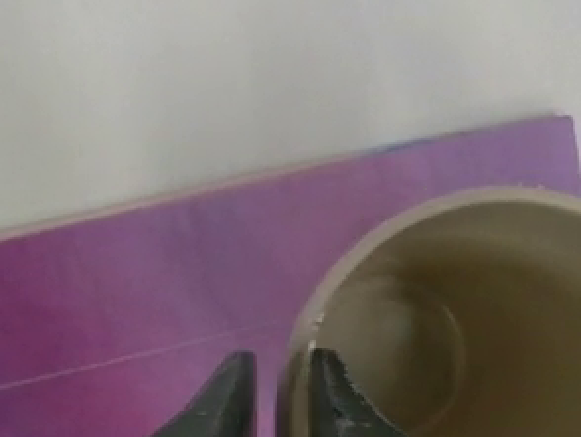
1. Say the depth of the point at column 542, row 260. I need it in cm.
18.1cm
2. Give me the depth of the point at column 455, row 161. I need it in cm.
27.1cm
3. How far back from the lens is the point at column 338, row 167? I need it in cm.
26.7cm
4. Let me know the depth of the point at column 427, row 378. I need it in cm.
24.8cm
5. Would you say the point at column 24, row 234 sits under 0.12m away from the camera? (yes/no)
no
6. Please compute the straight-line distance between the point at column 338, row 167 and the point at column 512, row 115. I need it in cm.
6.5cm
